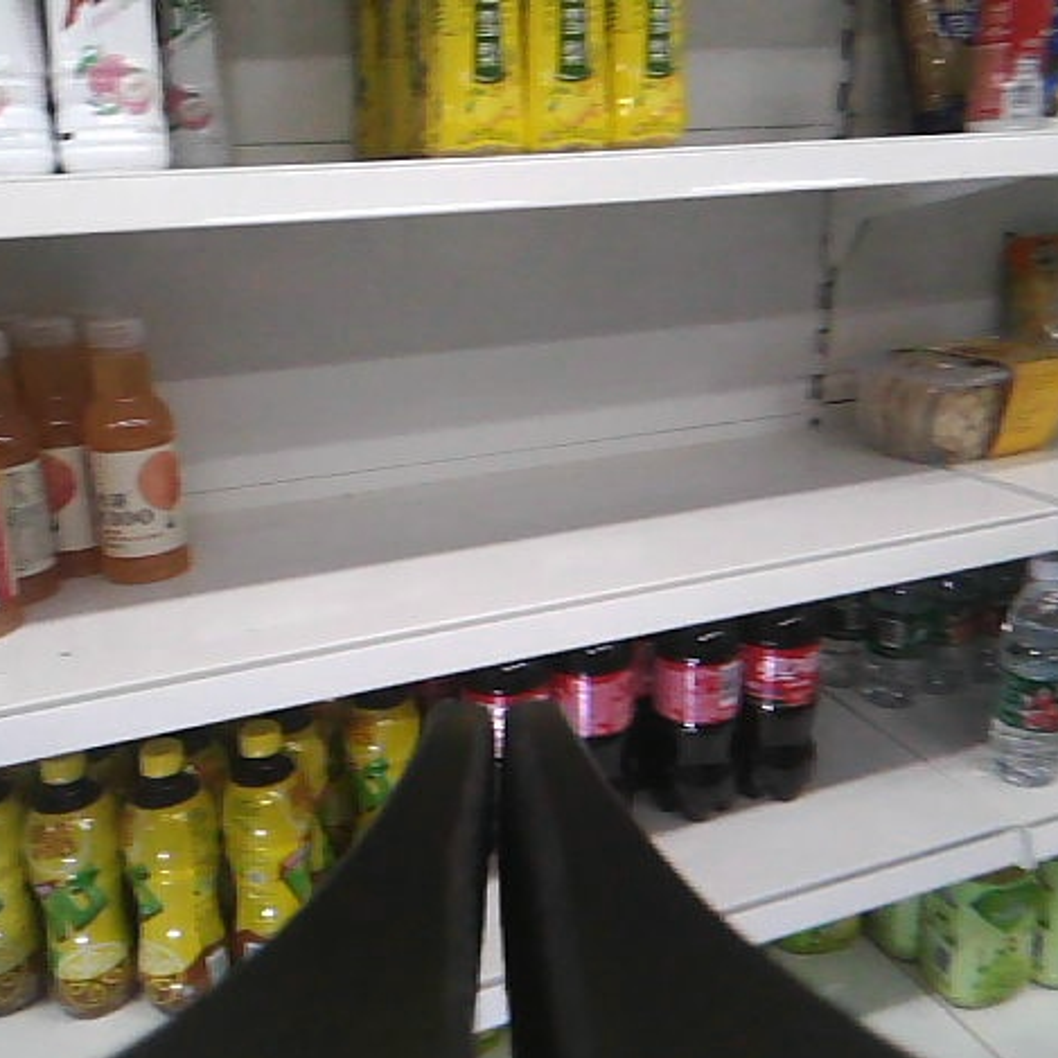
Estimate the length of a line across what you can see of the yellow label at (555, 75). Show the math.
True size: about 5.6 cm
Edge pixels: (526, 75), (605, 75)
Size in pixels = 605 - 526 = 79 px
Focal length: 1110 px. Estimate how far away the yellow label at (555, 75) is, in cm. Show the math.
Distance from the camera = focal length * true size / size in pixels = 1110 * 5.6 / 79 = 78.7 cm
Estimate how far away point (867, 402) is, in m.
1.093
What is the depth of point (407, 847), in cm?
8.6
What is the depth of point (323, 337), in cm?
100.4
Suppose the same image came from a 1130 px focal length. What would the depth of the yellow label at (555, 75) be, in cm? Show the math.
Distance from the camera = focal length * true size / size in pixels = 1130 * 5.6 / 79 = 80.1 cm
